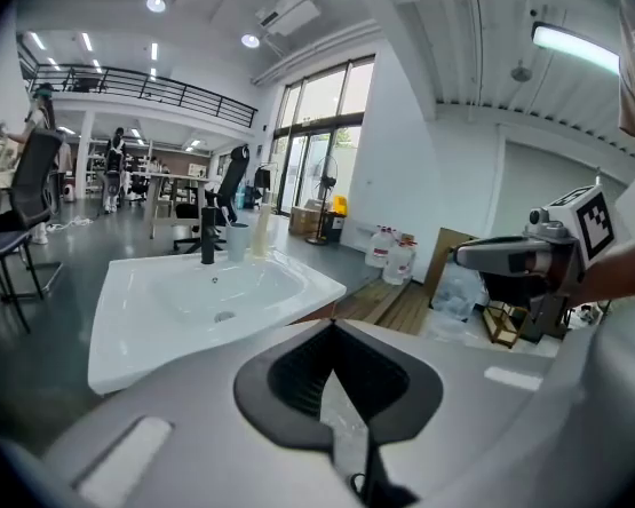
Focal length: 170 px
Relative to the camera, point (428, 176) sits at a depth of 2.14 metres.
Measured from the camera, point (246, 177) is 5.51 metres away.
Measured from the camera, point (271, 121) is 4.65 metres away.
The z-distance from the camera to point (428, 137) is 2.00 metres.
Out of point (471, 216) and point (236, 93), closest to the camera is point (471, 216).
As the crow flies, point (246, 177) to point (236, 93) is 3.14 metres.
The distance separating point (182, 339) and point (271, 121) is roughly 6.39 metres.
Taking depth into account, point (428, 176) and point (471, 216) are 0.87 metres apart.
